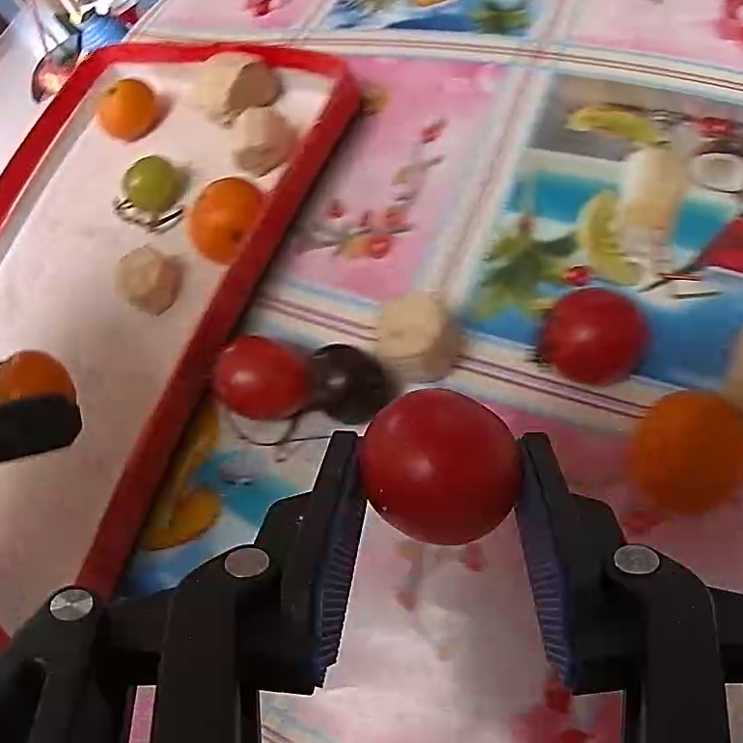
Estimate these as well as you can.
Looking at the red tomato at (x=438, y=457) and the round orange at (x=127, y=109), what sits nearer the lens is the red tomato.
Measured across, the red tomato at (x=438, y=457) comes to 30 mm.
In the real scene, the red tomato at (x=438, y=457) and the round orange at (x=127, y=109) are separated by 278 mm, point to point.
